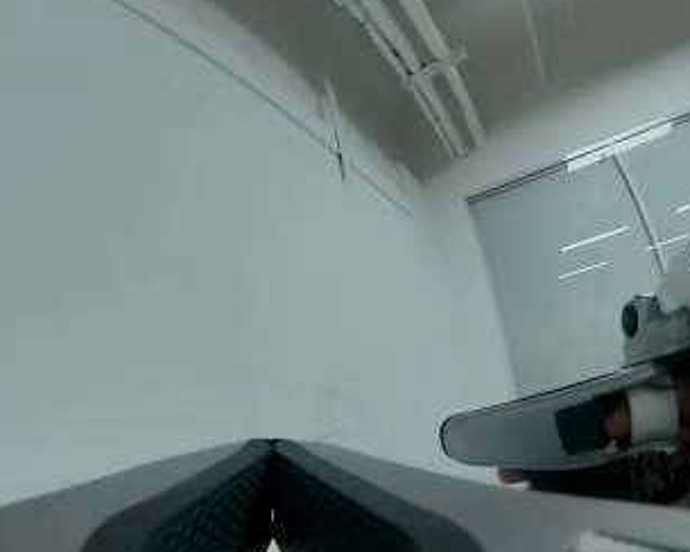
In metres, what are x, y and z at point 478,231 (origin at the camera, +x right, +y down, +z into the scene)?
(0.869, -0.281, 2.210)

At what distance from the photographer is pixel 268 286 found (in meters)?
0.804

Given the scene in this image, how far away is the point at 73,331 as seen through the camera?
1.326 feet

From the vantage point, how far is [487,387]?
6.527ft

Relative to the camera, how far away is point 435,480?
3.09 inches

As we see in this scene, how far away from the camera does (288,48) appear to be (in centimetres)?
120.3

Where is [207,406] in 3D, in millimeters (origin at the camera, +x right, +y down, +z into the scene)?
(-252, 249, 582)

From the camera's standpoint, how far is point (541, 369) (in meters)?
1.980

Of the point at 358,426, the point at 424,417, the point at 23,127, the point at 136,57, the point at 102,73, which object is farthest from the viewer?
the point at 424,417

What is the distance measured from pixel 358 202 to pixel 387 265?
0.280 m

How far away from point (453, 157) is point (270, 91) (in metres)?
1.442

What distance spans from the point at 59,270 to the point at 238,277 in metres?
0.382

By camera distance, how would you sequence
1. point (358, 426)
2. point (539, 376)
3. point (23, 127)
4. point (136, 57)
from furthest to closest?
point (539, 376) > point (358, 426) > point (136, 57) > point (23, 127)

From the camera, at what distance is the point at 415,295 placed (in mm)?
1562

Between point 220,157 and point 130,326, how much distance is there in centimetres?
48.3

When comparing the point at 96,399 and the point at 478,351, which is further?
the point at 478,351

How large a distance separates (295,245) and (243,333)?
1.039ft

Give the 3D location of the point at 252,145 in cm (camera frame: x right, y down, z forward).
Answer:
(-24.8, -36.5, 88.6)

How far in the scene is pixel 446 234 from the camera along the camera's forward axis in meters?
2.161

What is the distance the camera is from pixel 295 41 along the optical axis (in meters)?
1.264

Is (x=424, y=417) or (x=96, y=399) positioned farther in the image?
(x=424, y=417)

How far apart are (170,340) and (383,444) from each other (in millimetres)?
787

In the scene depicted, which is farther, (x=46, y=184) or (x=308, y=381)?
(x=308, y=381)
